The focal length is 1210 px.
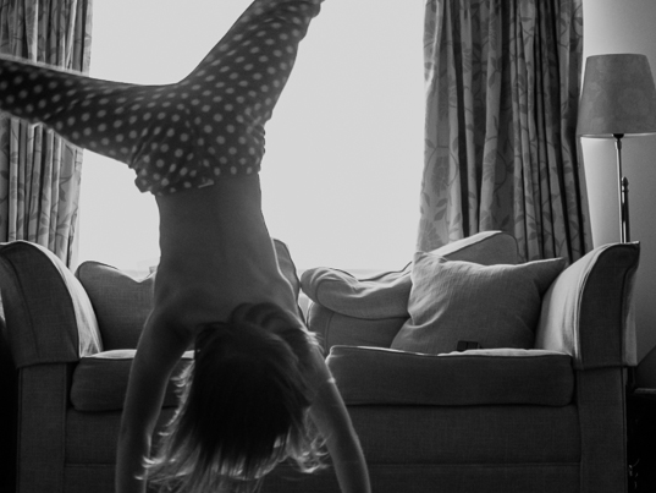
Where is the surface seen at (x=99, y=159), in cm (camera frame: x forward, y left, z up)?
(463, 88, 34)

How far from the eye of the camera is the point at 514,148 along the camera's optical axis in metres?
4.54

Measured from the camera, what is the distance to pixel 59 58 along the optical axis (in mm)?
4448

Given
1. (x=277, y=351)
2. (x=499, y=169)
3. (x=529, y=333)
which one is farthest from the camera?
(x=499, y=169)

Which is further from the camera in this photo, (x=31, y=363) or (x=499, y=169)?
(x=499, y=169)

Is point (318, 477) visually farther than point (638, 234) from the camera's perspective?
No

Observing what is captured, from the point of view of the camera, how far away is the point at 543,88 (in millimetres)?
4609

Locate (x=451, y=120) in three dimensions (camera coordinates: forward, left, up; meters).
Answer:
(4.56, -0.46, 0.47)

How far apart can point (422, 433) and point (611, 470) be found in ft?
1.60

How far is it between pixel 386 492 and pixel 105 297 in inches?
46.0

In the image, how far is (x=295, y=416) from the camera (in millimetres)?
1781

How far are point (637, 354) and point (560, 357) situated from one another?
1.48 m

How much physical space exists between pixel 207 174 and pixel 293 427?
49 cm

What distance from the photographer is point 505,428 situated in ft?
10.2

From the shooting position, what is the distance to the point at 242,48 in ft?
7.18

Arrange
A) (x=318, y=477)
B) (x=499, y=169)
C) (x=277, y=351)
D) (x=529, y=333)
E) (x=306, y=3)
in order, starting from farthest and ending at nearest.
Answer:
(x=499, y=169), (x=529, y=333), (x=318, y=477), (x=306, y=3), (x=277, y=351)

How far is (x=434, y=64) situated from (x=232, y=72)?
2.55m

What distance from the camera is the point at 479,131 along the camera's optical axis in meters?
4.62

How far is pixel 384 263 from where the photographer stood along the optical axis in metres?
4.71

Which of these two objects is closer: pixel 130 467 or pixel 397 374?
pixel 130 467

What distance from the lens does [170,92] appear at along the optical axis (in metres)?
2.12

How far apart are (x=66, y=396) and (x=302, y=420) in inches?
56.8

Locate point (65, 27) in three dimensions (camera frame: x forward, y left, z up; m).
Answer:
(4.48, 0.99, 0.82)
